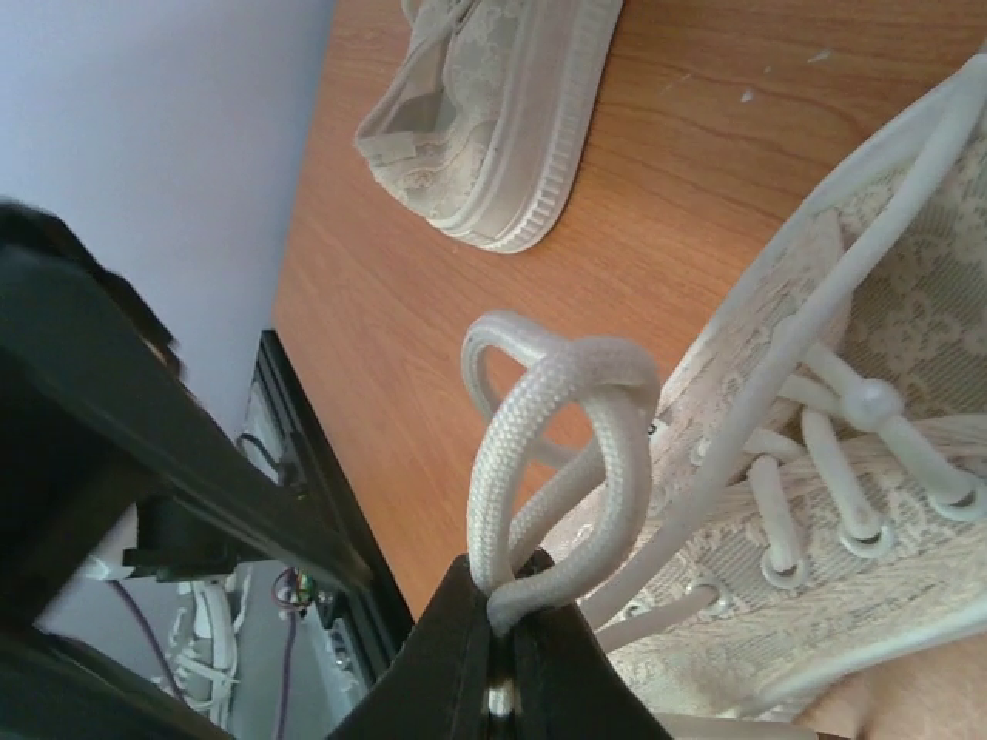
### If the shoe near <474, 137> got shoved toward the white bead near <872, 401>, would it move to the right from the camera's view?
yes

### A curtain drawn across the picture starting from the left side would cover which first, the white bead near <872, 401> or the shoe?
the shoe

